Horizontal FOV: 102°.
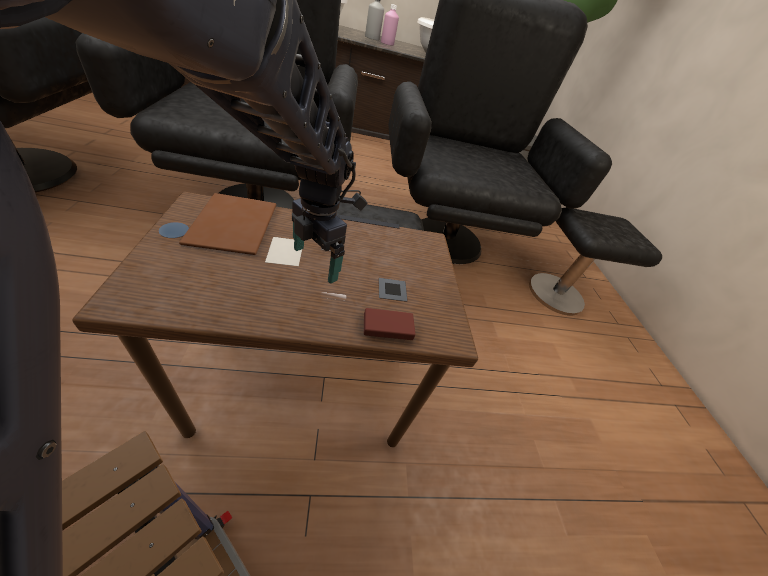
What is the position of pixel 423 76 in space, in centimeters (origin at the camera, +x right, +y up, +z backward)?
(27.6, 147.8, -218.9)

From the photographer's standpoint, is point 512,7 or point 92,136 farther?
point 92,136

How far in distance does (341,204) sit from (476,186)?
0.848 metres

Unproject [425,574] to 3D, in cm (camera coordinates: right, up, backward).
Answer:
(15.3, -105.8, -115.7)

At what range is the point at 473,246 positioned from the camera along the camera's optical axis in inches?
105.55

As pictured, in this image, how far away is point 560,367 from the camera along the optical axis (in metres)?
2.001

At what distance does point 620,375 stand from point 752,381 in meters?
0.632

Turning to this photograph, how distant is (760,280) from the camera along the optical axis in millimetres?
1840

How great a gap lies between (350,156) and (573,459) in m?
1.838

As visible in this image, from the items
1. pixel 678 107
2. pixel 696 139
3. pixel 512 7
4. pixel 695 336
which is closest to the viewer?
pixel 512 7

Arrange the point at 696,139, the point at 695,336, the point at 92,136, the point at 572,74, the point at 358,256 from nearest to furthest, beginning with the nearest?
1. the point at 358,256
2. the point at 695,336
3. the point at 696,139
4. the point at 92,136
5. the point at 572,74

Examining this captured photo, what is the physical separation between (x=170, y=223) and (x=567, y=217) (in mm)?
2244

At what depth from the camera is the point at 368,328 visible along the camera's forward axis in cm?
82.7

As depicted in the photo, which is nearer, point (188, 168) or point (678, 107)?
point (188, 168)

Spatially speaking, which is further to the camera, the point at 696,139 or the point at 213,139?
the point at 696,139

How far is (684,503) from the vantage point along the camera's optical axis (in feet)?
5.078

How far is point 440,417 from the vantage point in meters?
1.597

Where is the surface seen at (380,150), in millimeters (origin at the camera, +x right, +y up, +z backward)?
(-43, 1701, -3874)

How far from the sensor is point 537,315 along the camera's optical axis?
231.0 cm

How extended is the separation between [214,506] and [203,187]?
2.311m

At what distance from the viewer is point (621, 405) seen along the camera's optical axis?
1.890m

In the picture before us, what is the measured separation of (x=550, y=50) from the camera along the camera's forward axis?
201.3cm

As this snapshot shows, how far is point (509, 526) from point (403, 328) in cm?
111.8
